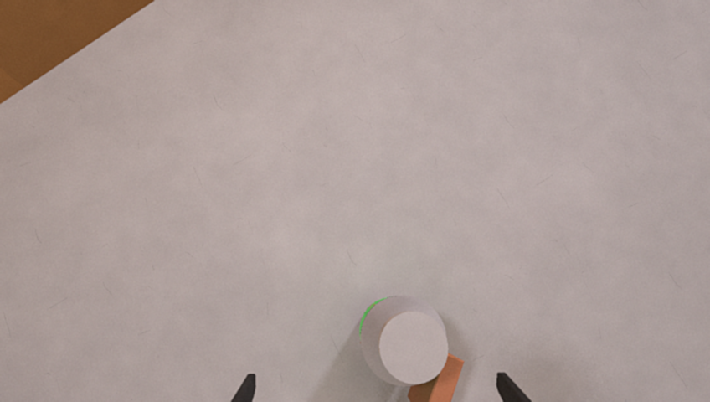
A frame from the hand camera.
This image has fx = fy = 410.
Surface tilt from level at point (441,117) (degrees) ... 0
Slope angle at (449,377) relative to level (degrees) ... 0
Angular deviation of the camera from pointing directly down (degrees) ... 14
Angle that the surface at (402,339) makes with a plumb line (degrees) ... 90
